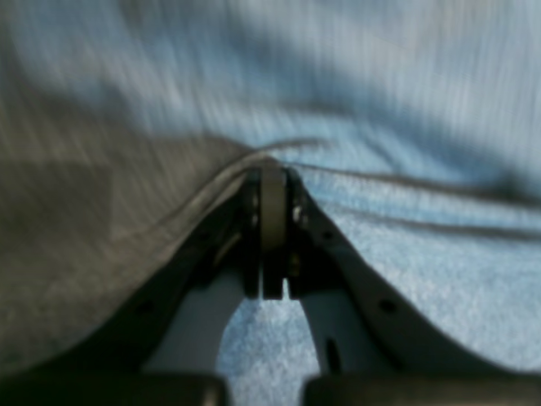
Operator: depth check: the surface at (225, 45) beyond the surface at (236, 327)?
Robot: No
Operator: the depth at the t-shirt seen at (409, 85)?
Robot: 11cm
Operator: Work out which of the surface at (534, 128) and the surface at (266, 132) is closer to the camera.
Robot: The surface at (266, 132)
